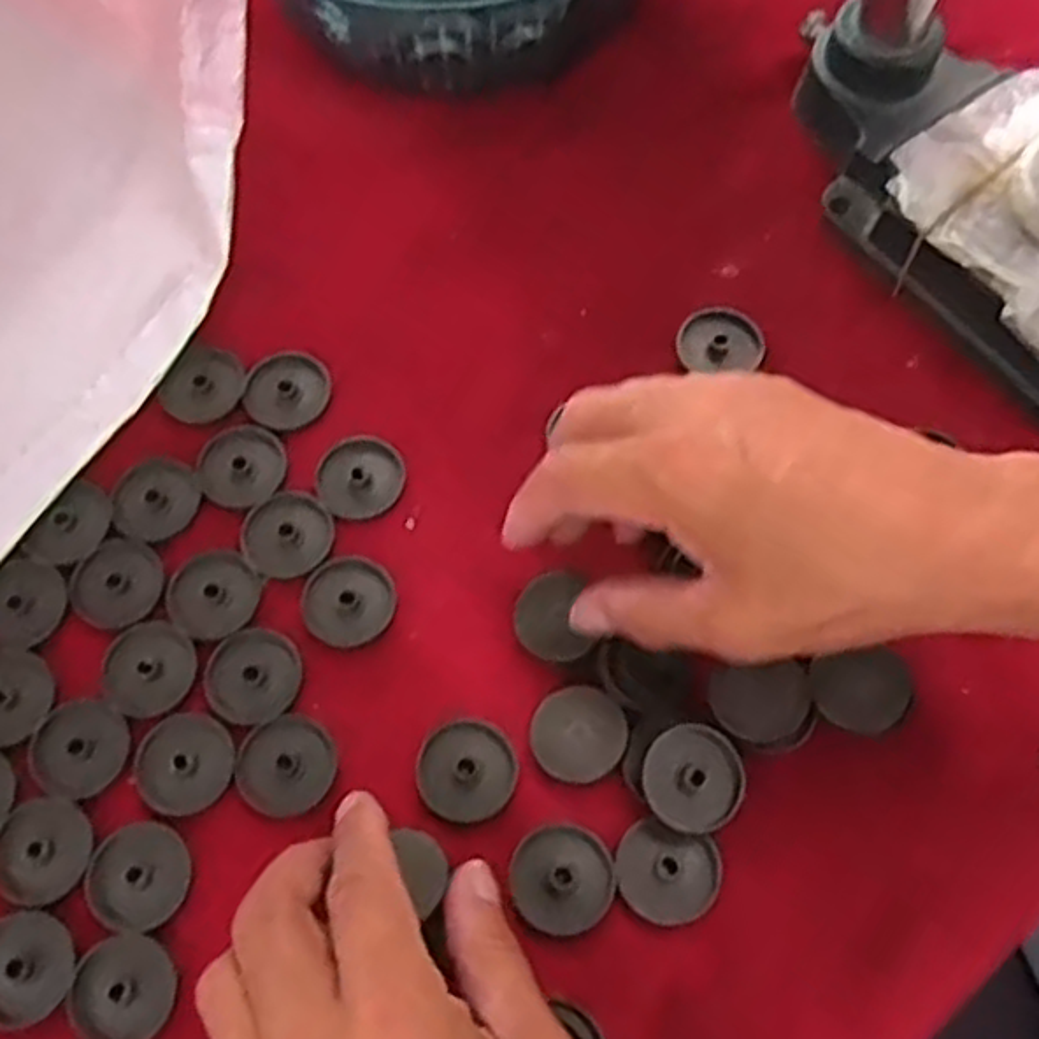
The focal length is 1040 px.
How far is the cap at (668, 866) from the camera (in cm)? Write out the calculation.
Edges: (654, 819), (654, 925)
Real size ≈ 3.4 cm
Size in pixels = 925 - 819 = 106 px
Distance = focal length * real size / size in pixels = 1040 * 3.4 / 106 = 33.4 cm
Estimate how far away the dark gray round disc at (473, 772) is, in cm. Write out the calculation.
Edges: (466, 719), (466, 826)
Real size ≈ 3.6 cm
Size in pixels = 826 - 719 = 107 px
Distance = focal length * real size / size in pixels = 1040 * 3.6 / 107 = 35.0 cm
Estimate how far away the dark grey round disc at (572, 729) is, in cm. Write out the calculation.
Edges: (529, 735), (628, 735)
Real size ≈ 3.3 cm
Size in pixels = 628 - 529 = 99 px
Distance = focal length * real size / size in pixels = 1040 * 3.3 / 99 = 34.7 cm
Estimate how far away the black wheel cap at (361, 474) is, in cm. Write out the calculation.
Edges: (315, 479), (406, 478)
Real size ≈ 3.4 cm
Size in pixels = sqrt((406 - 315)^2 + (479 - 478)^2) = 91 px
Distance = focal length * real size / size in pixels = 1040 * 3.4 / 91 = 38.9 cm
